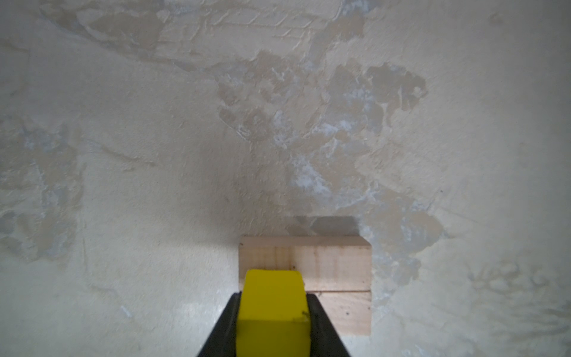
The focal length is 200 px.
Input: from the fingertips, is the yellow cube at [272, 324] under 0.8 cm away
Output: No.
